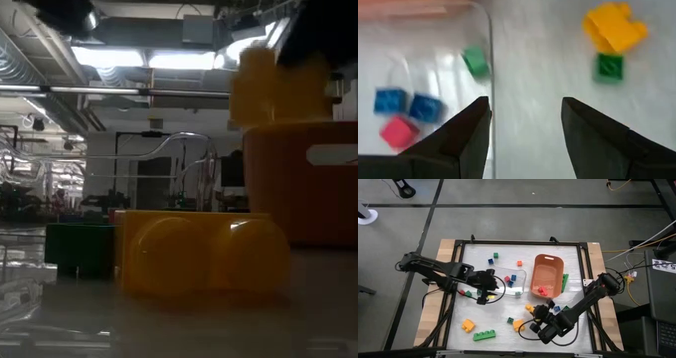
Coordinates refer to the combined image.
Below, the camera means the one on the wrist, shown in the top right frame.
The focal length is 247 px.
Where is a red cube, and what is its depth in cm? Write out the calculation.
Location: (397, 131)
Edges: (388, 144), (410, 122)
Size in pixels = √((410 - 388)² + (144 - 122)²) = 31 px
Physical size ≈ 3.4 cm
Distance = focal length × physical size / size in pixels = 247 × 3.4 / 31 = 27.1 cm
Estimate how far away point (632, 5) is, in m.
0.349
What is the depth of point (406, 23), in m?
0.366
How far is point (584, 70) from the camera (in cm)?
32.3
